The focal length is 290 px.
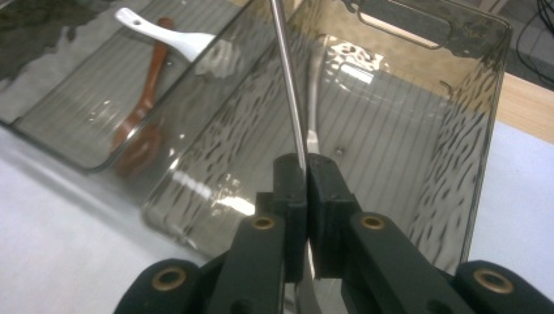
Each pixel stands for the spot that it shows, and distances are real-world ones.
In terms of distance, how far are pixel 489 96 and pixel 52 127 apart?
347mm

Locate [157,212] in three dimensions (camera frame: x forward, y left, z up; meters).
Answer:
(0.148, 0.062, -0.029)

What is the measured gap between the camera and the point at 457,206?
0.168 meters

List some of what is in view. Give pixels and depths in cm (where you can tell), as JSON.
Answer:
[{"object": "bin", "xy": [471, 151], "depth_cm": 18.6}, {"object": "utensil", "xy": [288, 79]}]

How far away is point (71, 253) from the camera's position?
0.203 m

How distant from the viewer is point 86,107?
10.00 inches

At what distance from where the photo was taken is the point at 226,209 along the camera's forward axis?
0.219 metres

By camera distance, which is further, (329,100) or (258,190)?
(329,100)

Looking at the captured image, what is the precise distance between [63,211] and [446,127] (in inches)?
12.68

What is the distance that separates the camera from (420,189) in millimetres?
237

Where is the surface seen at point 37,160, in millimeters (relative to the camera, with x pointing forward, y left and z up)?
(232, 197, -3)

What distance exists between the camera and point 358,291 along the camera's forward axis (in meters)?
0.068

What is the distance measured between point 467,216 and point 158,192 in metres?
0.166

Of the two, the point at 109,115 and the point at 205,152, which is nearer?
the point at 205,152

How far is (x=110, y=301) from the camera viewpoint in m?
0.191

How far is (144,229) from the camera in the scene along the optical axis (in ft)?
0.695

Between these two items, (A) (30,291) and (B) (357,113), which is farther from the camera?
(B) (357,113)

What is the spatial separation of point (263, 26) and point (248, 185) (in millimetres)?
142
